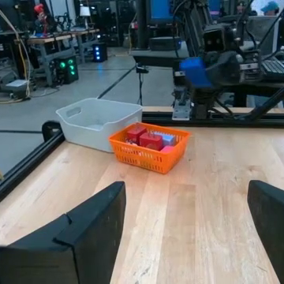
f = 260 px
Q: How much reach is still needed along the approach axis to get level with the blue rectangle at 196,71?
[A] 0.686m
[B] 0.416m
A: B
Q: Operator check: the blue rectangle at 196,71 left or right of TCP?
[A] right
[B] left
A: A
